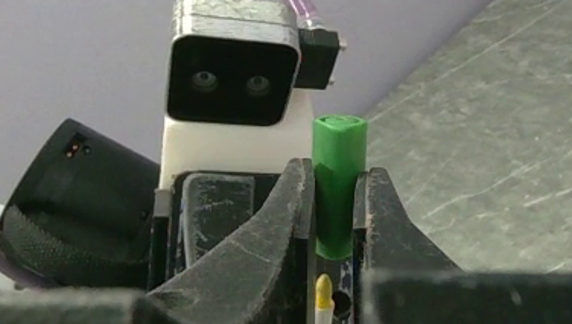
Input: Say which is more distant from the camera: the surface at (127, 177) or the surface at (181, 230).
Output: the surface at (127, 177)
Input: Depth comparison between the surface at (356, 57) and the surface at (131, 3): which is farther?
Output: the surface at (356, 57)
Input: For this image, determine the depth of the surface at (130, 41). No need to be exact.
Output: 73 centimetres
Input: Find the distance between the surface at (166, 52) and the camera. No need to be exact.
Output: 75 centimetres
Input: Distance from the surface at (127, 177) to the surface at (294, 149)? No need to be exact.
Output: 9 centimetres
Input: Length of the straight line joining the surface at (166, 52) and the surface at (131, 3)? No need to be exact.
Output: 6 centimetres
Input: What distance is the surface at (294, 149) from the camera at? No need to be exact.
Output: 24 centimetres
